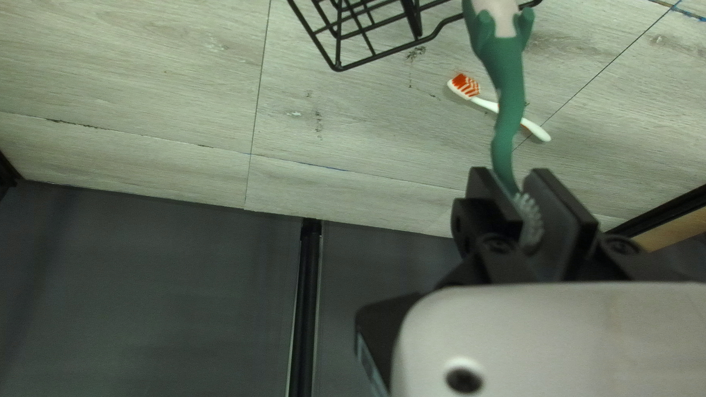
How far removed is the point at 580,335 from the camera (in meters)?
0.07

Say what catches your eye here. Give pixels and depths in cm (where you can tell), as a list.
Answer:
- green toothbrush (506,95)
- white toothbrush (484,102): 39.9 cm
- black wire holder (371,53)

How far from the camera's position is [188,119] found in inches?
17.36

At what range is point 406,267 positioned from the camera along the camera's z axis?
0.75 m

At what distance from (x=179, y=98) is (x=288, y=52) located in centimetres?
13.6

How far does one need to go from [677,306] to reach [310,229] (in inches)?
27.37

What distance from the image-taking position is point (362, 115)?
429 mm

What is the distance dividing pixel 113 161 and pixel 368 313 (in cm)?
52.3

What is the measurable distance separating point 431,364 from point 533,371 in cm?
1.7

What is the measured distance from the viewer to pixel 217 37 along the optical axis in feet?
1.13

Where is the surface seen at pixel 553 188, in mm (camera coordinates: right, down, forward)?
(69, -3, 135)

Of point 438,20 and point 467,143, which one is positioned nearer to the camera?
point 438,20

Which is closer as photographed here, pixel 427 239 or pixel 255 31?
pixel 255 31

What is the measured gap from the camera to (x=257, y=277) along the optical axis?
69.1 cm

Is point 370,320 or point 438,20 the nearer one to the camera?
point 370,320

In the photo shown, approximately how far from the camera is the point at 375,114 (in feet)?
1.41

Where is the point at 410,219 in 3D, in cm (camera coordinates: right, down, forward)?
(9.9, 3.4, 65.1)

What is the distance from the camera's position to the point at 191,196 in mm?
596
